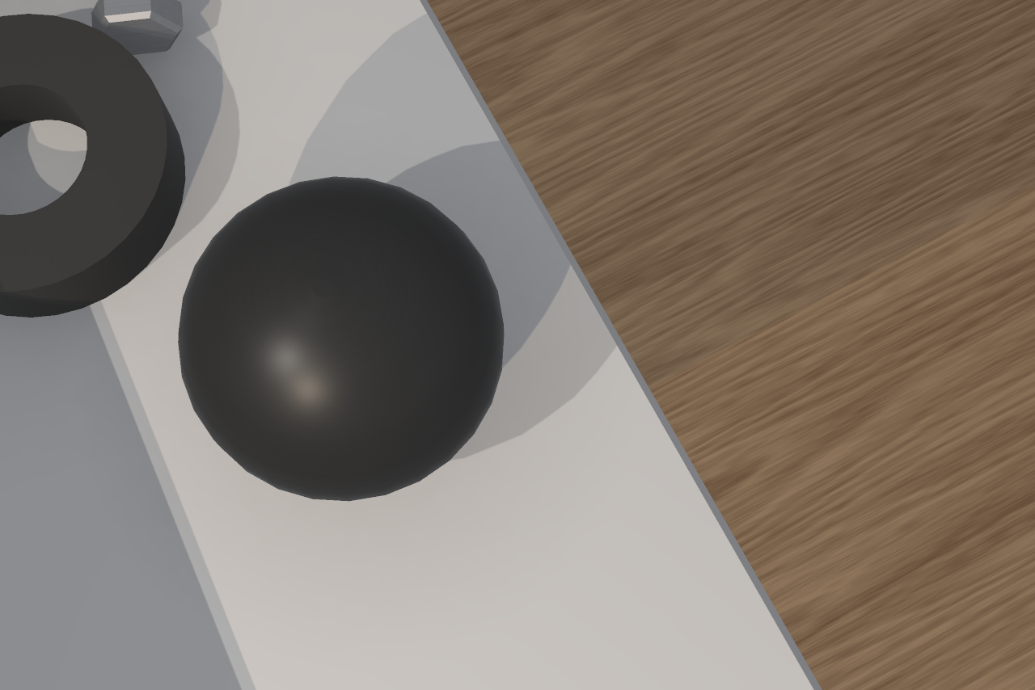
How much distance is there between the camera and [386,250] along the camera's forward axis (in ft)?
0.896

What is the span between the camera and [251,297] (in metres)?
0.270

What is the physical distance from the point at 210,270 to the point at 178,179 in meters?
0.067

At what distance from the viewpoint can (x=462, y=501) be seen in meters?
0.324

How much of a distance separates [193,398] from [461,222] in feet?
0.282

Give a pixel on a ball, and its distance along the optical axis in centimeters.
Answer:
(340,338), 26.6 centimeters

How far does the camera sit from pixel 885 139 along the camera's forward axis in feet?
4.408

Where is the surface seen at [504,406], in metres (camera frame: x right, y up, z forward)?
(-0.003, -0.014, 0.330)

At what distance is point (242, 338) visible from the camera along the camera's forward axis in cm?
27.0

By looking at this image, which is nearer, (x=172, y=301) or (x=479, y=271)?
(x=479, y=271)

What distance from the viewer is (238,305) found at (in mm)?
271

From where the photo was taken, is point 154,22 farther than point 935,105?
No

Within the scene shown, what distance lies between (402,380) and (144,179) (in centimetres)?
9.3

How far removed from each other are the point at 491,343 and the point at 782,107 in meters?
1.117

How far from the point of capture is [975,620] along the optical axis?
122.1 cm

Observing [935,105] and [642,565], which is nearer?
[642,565]

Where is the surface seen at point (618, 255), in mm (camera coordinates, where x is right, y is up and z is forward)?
(92, 81, 1312)

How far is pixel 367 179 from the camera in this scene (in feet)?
0.966
